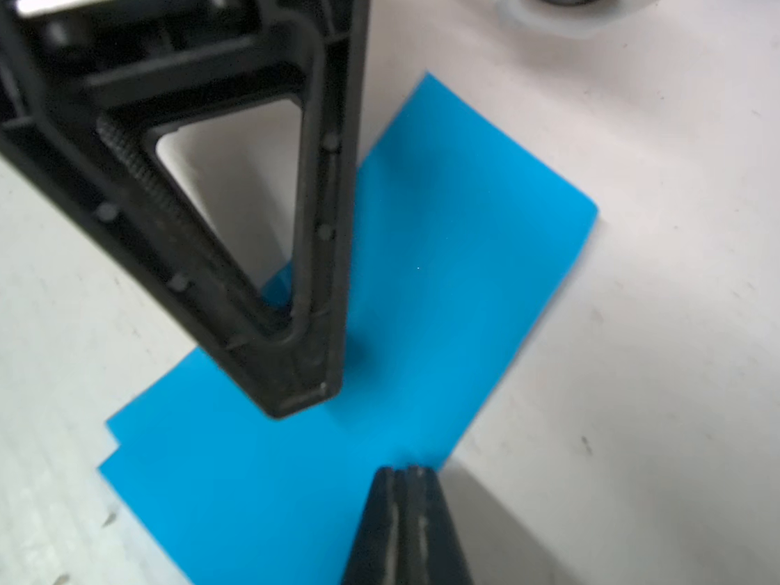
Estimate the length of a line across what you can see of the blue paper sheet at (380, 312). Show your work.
Real size ≈ 13.0 cm
Edge pixels: (181, 567), (513, 142)
Apparent size = √((513 - 181)² + (567 - 142)²) = 539 px
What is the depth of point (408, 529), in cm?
7.6
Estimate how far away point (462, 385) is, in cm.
11.2
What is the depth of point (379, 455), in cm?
10.5
